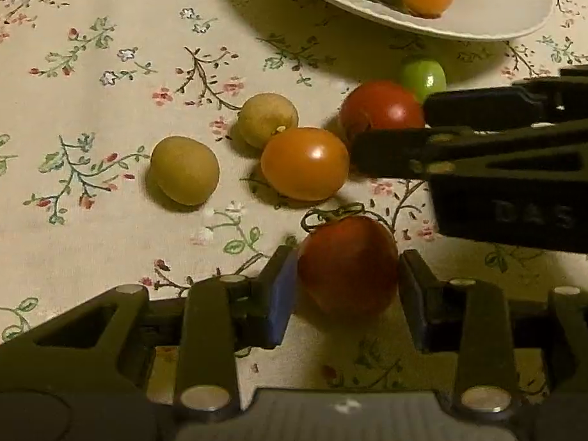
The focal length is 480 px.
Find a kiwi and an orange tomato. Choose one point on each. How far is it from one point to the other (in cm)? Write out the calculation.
Kiwi: at (184, 170), depth ≈ 17.3 cm
Orange tomato: at (304, 163), depth ≈ 18.5 cm
Difference across the image ≈ 4.5 cm
Depth difference = 18.5 - 17.3 = 1.2 cm
Straight-line distance = sqrt(difference across the image^2 + depth difference^2) = sqrt(4.5^2 + 1.2^2) = 4.7 cm
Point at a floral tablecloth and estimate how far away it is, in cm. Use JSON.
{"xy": [9, 45], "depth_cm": 21.0}
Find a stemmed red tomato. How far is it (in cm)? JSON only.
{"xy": [349, 265], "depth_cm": 14.4}
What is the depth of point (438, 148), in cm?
14.4
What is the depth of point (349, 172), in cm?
21.3
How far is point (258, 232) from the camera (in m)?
0.185
